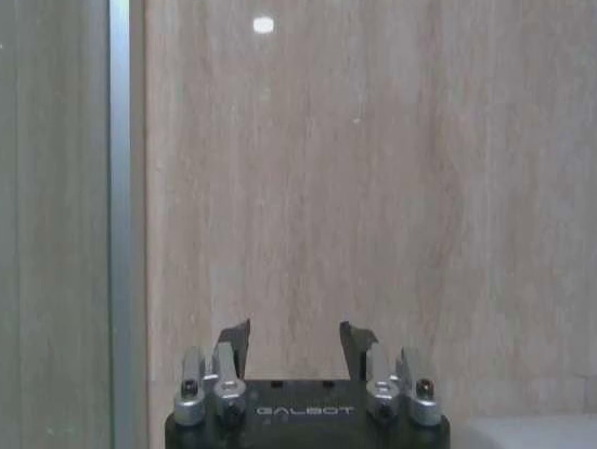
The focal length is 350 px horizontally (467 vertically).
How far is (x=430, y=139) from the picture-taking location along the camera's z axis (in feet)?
1.402

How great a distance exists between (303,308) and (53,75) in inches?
13.19

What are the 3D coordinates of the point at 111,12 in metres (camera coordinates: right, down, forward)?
(-0.201, -0.170, 0.364)

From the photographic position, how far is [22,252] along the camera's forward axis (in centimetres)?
36.0

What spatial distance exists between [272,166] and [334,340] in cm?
16.8

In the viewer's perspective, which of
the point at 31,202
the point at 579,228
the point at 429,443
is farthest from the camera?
the point at 579,228

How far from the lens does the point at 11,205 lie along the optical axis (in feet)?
1.182

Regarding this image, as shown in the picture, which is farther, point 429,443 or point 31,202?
point 31,202

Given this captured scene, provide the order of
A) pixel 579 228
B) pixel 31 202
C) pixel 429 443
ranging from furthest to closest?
1. pixel 579 228
2. pixel 31 202
3. pixel 429 443

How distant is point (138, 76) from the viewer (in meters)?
0.384

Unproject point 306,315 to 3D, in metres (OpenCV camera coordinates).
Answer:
(0.007, 0.079, 0.407)

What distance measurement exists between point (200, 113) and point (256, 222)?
116 millimetres

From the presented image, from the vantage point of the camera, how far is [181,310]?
39.4 cm

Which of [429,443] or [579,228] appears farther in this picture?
[579,228]

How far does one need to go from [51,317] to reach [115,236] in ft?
0.308

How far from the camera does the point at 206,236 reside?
1.313 ft

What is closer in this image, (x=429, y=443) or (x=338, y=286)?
(x=429, y=443)

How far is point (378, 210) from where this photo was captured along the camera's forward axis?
420mm

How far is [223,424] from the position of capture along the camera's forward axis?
4.61 inches

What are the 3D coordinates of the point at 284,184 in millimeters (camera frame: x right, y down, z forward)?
(-18, -34, 410)

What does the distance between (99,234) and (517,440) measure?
445 millimetres

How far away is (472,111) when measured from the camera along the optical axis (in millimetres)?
433

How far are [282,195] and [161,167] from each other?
0.466 feet
